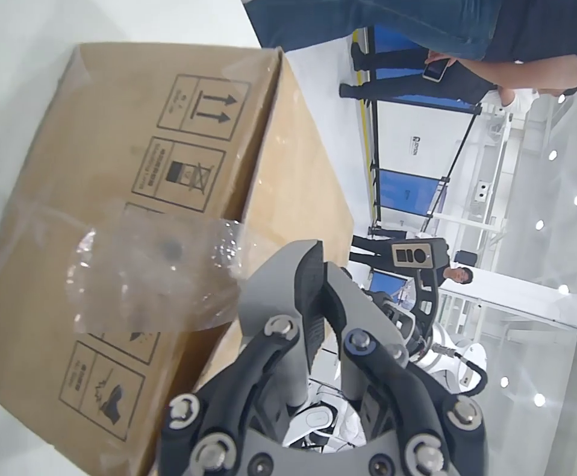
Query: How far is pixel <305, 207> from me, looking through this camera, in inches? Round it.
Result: Its depth is about 8 in.
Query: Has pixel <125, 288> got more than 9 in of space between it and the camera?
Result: no
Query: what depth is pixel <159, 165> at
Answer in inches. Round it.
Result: 6 in from the camera.
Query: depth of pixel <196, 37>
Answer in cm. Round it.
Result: The depth is 31 cm.
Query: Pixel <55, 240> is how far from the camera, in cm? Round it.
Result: Roughly 17 cm.
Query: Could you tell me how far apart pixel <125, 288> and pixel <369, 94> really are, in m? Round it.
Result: roughly 2.57 m
